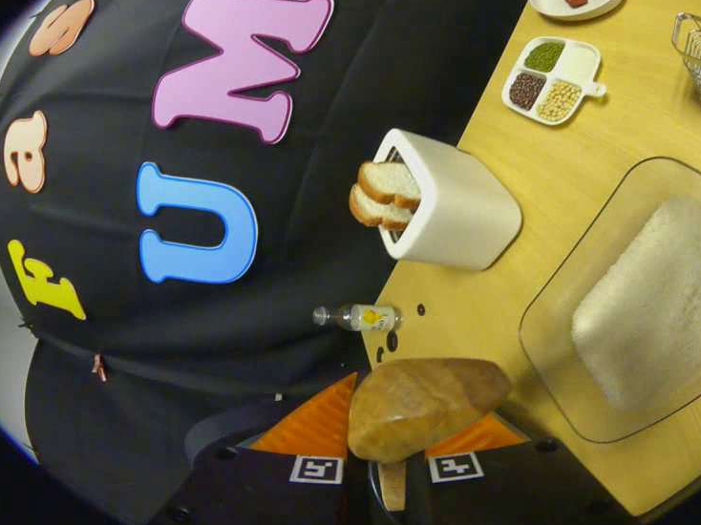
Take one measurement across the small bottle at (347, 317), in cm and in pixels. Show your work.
Physical span: about 18.3 cm
Opposite edges: (312, 317), (401, 317)
Span in pixels = 401 - 312 = 89 px
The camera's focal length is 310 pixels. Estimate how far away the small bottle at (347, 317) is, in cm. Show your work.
Distance = focal length * physical span / span in pixels = 310 * 18.3 / 89 = 63.7 cm
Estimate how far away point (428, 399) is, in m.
0.080
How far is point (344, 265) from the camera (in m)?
0.726
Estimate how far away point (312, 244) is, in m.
0.675
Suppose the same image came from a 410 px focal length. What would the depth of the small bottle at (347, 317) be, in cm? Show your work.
Distance = focal length * physical span / span in pixels = 410 * 18.3 / 89 = 84.3 cm
